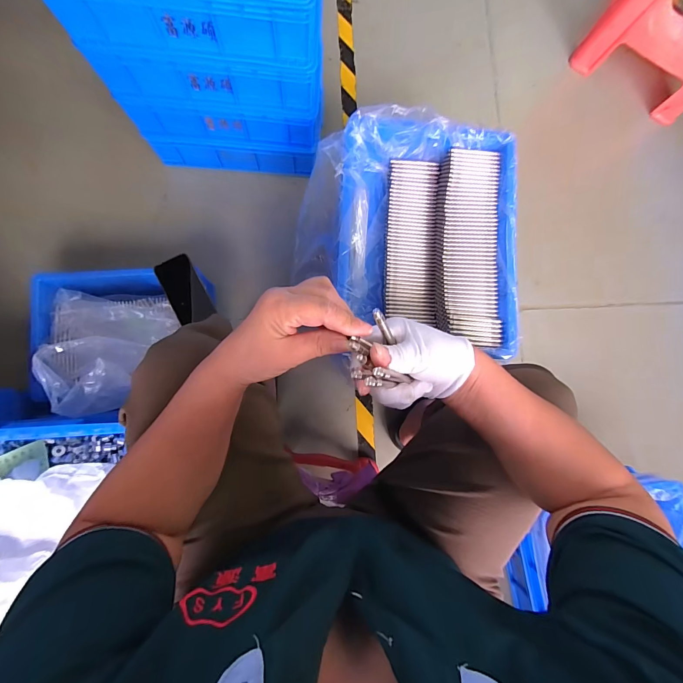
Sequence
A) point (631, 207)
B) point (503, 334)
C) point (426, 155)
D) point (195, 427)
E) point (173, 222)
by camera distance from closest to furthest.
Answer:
point (195, 427), point (503, 334), point (426, 155), point (173, 222), point (631, 207)

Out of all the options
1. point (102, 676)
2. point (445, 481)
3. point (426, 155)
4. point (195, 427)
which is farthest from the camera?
point (426, 155)

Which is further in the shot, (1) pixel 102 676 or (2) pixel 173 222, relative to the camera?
(2) pixel 173 222

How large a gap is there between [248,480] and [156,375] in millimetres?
161

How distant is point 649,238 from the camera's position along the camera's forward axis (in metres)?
0.919

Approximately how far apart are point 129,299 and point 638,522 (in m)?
0.869

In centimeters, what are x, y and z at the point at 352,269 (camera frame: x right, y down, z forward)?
(1.8, -11.9, 55.3)

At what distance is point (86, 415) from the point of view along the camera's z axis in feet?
1.873

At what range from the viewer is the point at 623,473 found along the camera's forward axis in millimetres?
316

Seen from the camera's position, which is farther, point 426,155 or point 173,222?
point 173,222

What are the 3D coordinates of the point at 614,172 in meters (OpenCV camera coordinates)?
(0.837, -0.519, 1.028)

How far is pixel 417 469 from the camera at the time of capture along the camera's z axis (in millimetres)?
446

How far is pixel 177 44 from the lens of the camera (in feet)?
1.824

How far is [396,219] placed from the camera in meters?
0.644

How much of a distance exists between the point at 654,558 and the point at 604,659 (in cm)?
10.1

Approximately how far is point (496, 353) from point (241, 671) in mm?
520

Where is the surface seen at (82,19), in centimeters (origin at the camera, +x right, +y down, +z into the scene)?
(-39.8, -49.4, 51.2)

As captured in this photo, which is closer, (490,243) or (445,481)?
(445,481)

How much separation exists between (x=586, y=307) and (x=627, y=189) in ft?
1.294

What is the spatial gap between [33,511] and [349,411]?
579 mm

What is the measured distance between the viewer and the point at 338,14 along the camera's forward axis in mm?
918

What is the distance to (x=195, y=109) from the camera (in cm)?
69.1

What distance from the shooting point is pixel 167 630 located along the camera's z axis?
7.60 inches
